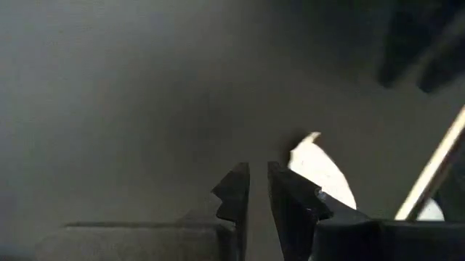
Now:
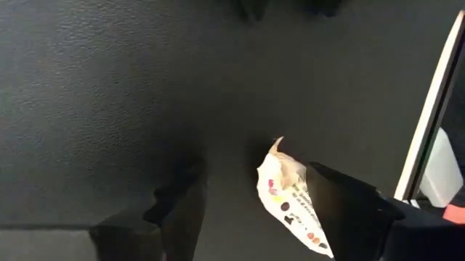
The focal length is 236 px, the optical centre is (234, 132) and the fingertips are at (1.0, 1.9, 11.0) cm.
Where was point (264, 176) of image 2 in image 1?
[298, 157]
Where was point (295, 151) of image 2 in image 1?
[326, 147]
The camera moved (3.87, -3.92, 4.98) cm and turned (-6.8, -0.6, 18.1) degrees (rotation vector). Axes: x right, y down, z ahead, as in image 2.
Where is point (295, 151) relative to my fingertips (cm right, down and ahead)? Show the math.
In image 1: (326, 147)
Lens distortion: small
Without the rotation = (326, 147) rotated by (6.8, 0.6, -18.1) degrees = (325, 89)
Parallax in y = 89 - 151 = -62 px
Pixels from centre = 89 - 132 = -43 px
Depth = (focal length * move down - pixels from centre * move ahead) / parallax = (236 * (-3.92) - (-43) * 4.98) / (-62) = (-925.12 - (-214.14)) / (-62) = -710.98 / (-62) = 11.5 cm
Right of the camera = (x - centre x) * depth / focal length = (295 - 234) * 11.5 / 236 = 3.0 cm
Down from the camera = (y - centre y) * depth / focal length = (151 - 132) * 11.5 / 236 = 0.9 cm
From the fingertips = (right, down, depth) - fingertips = (3.0, 0.9, 11.5) - (1.0, 1.9, 11.0) = (2.0, -1.0, 0.5) cm
Between the fingers? maybe
